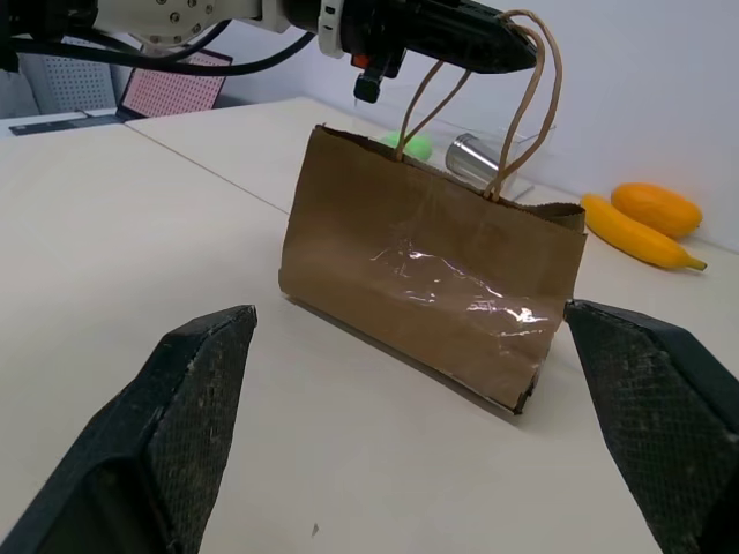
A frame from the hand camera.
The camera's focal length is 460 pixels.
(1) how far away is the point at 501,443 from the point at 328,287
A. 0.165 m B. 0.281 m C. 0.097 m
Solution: A.
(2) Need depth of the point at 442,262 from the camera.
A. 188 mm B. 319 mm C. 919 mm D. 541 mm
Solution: B.
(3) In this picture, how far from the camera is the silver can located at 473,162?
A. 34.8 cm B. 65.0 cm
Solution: B.
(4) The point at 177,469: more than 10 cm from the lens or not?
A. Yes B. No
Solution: B.
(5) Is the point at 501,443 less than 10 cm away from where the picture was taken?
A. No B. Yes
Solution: A.
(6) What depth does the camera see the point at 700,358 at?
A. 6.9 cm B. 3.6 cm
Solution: A.
